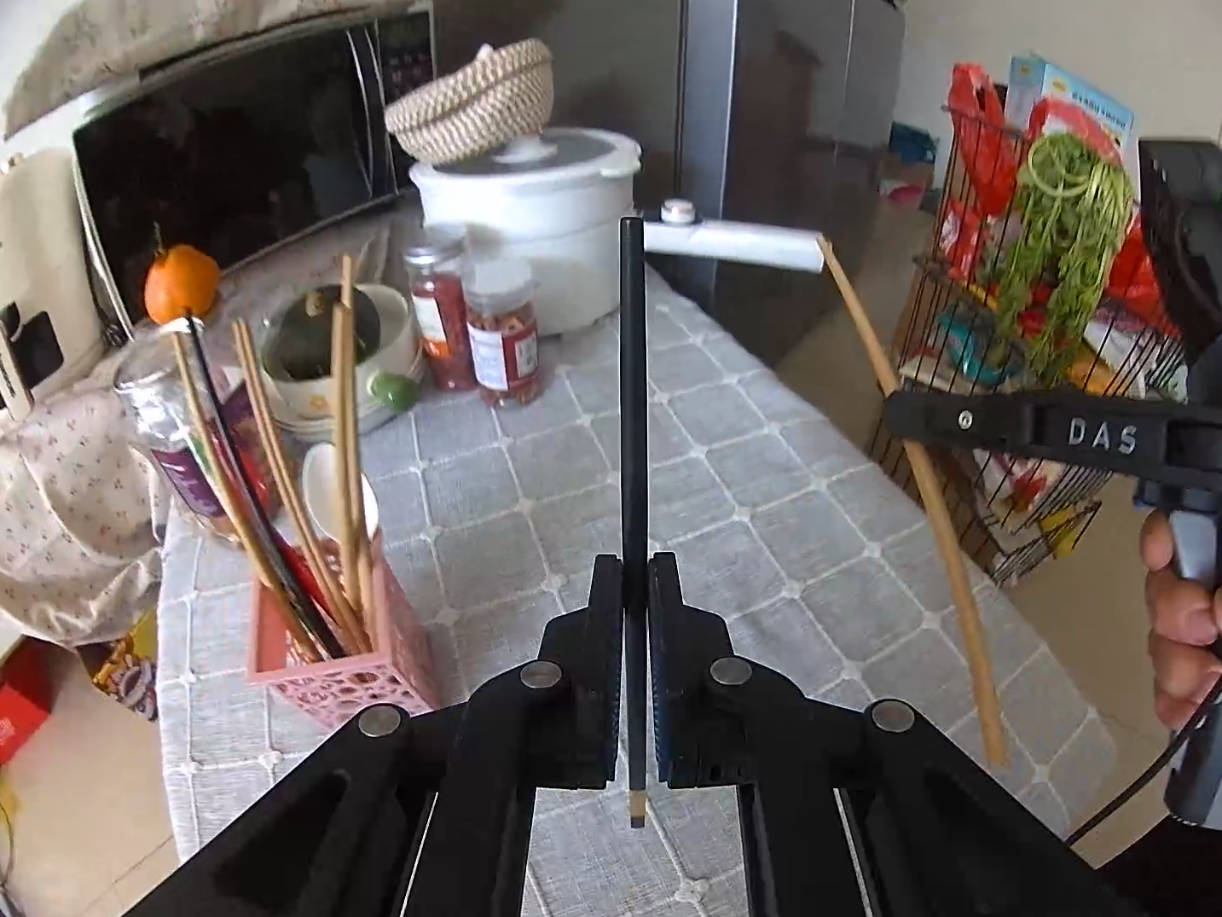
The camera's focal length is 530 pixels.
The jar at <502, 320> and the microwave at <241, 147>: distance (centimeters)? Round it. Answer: Roughly 39 centimeters in a straight line.
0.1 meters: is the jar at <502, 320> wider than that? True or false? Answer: False.
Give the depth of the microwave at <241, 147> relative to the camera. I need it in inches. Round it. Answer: Somewhere near 15 inches.
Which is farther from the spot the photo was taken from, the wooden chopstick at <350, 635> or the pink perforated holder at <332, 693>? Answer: The wooden chopstick is further.
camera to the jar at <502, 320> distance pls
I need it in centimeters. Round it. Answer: Approximately 41 centimeters.
